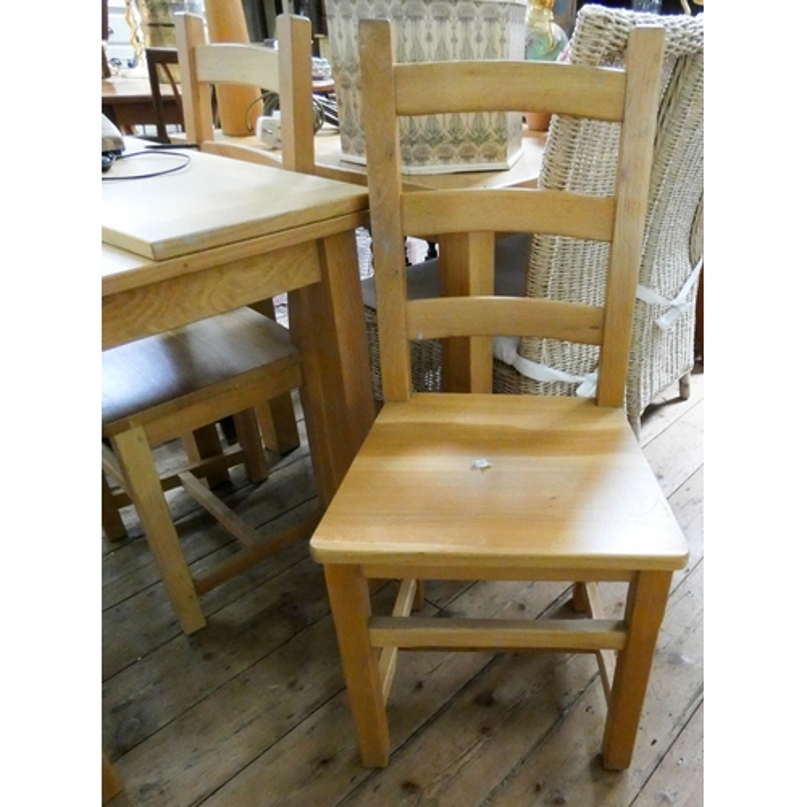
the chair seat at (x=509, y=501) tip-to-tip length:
0.5 m
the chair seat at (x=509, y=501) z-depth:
1.3 m
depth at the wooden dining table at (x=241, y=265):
1.4 m
